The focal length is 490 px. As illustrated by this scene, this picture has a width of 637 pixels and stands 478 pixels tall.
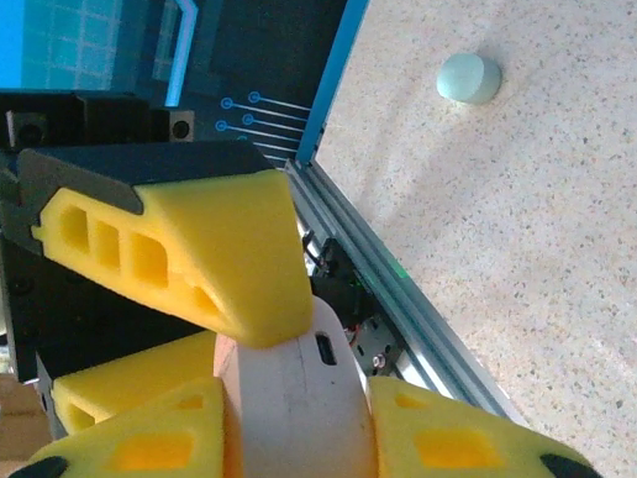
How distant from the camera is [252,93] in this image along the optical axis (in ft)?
2.389

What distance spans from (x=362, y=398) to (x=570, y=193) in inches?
12.81

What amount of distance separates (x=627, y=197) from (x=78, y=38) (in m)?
0.633

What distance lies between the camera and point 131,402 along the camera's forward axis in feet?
0.392

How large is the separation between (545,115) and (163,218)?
0.365m

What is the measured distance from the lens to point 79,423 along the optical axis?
0.410 feet

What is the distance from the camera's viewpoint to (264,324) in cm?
8.9

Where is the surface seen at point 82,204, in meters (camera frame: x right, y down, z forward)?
(-0.049, -0.007, 0.098)

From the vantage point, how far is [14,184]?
10.9 cm

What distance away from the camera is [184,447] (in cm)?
6.9

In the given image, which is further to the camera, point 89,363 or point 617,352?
point 617,352

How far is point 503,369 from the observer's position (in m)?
0.392

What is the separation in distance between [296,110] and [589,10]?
0.480m

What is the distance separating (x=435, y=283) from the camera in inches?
18.46

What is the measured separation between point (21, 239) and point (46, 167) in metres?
0.025

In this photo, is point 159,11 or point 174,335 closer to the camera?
point 174,335

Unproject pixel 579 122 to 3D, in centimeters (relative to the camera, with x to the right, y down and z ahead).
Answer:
(18.7, -8.3, 35.0)

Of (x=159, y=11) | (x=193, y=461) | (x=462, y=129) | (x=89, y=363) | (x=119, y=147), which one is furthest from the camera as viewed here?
(x=159, y=11)

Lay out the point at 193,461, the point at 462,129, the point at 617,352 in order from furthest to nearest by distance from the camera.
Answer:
the point at 462,129, the point at 617,352, the point at 193,461

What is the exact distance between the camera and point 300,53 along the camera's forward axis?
721 mm

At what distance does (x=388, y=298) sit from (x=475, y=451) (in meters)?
0.463

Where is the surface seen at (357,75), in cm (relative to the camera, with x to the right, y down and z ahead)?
(5.1, -21.5, 63.3)

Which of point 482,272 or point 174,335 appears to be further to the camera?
point 482,272
